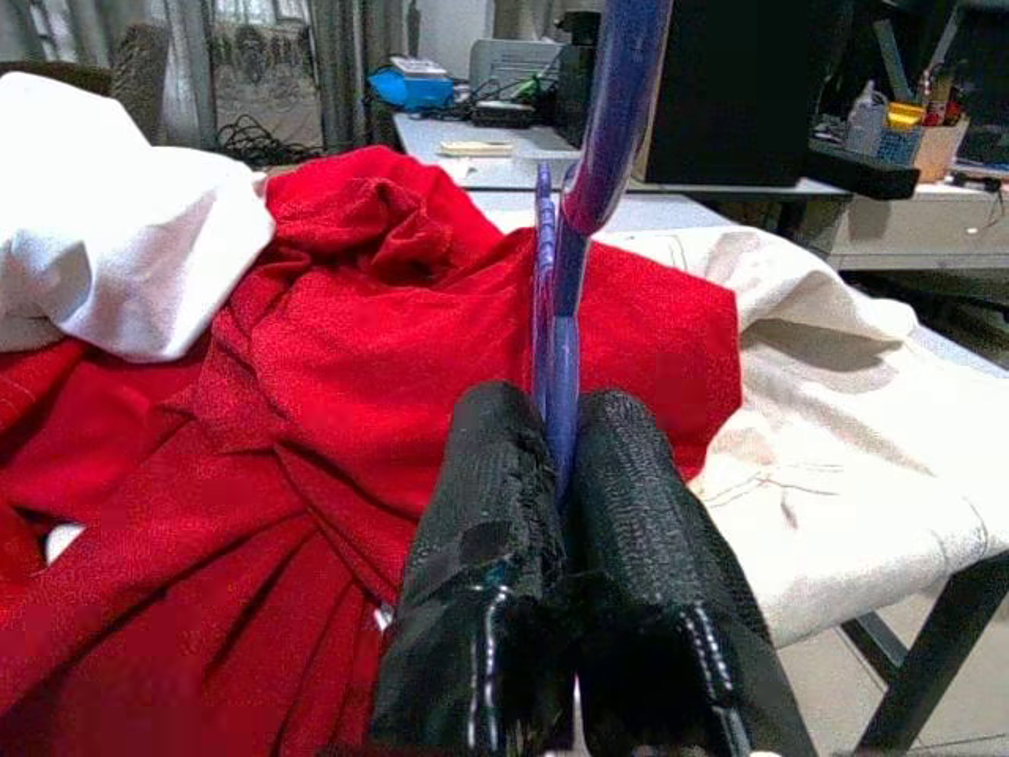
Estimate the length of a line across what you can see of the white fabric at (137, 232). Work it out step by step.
Real span: about 10.6 cm
Endpoints: (137, 128), (137, 360)
Span in pixels = 360 - 128 = 232 px
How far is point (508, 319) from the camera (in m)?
0.26
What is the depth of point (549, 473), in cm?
7.3
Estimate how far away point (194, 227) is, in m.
0.28
